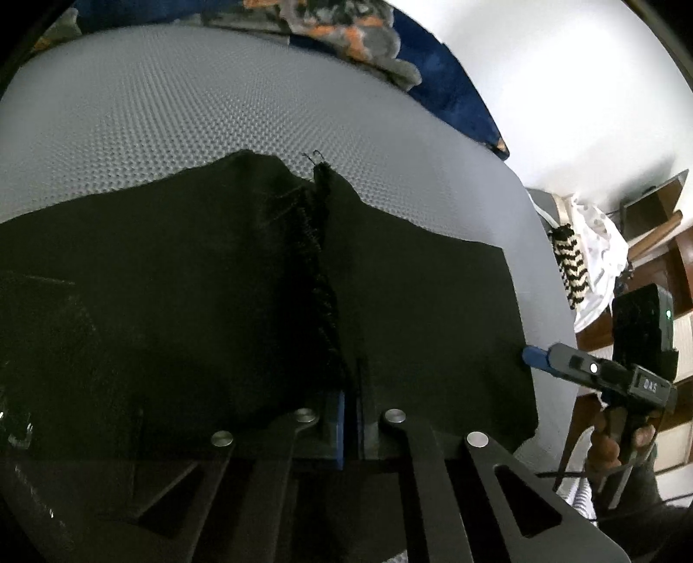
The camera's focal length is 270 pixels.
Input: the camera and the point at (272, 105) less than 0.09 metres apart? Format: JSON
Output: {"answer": false}
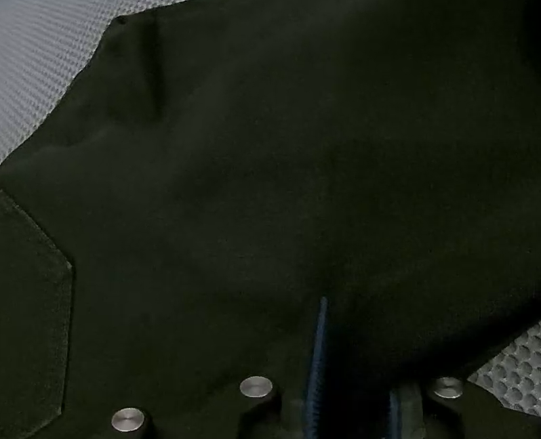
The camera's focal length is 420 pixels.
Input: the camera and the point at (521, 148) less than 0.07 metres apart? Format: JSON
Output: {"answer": false}
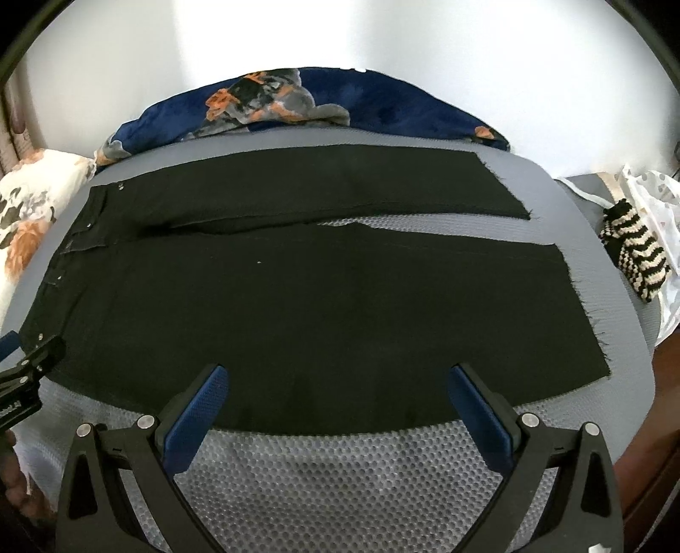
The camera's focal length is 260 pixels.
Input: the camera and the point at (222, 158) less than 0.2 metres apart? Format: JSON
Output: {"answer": false}
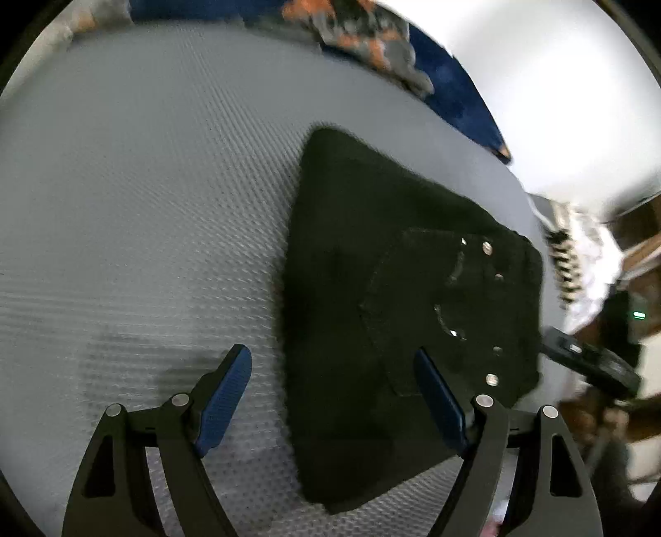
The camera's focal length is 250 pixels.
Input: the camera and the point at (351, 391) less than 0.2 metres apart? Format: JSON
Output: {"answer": true}
